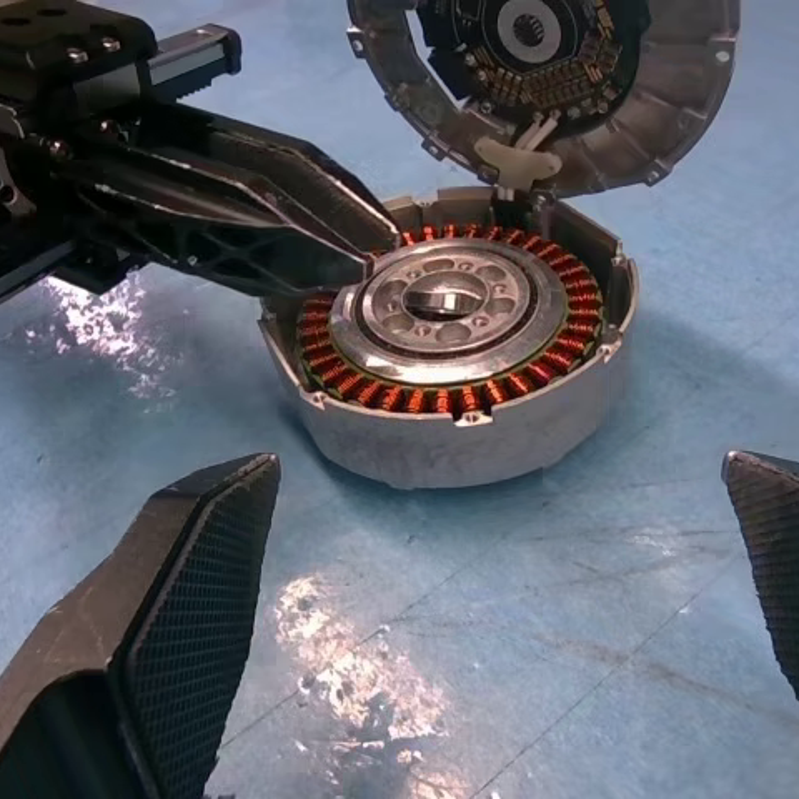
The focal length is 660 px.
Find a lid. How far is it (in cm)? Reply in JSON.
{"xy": [566, 99], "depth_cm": 16.2}
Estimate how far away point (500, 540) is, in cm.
15.4
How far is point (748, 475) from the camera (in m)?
0.093
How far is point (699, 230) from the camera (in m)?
0.228
